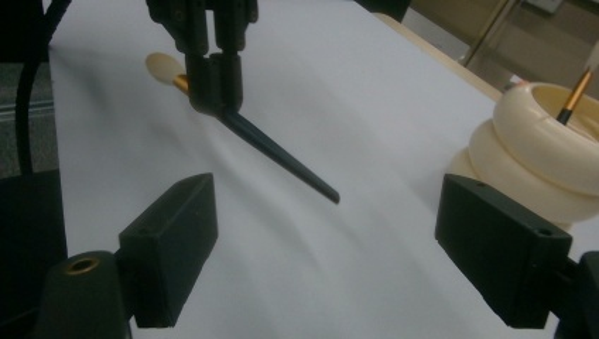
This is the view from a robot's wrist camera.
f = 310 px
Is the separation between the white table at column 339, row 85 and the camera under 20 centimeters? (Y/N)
N.
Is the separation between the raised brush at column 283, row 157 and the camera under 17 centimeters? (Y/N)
N.
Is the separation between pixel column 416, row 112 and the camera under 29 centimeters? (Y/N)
N.
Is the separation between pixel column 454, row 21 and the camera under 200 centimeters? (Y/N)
Y.
